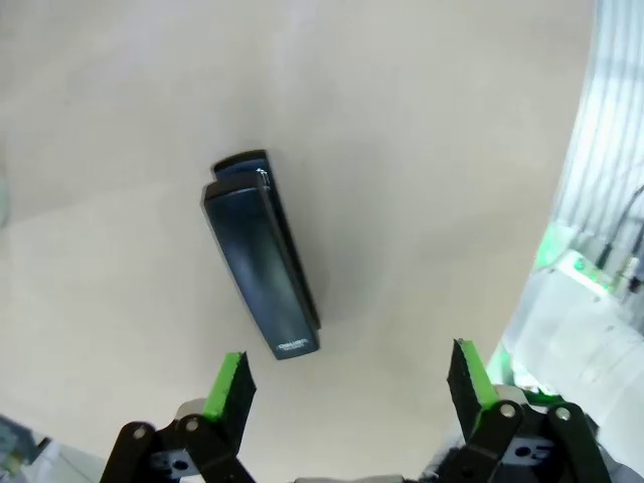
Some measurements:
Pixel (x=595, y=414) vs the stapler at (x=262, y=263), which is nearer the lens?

The stapler at (x=262, y=263)

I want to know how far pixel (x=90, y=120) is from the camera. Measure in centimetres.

About 18.3 cm

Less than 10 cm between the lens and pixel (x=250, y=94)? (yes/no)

No

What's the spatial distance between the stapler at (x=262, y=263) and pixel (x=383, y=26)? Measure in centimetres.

About 15.0 cm

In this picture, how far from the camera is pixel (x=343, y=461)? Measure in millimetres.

About 300 mm

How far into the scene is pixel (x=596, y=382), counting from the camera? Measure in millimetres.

About 260 mm

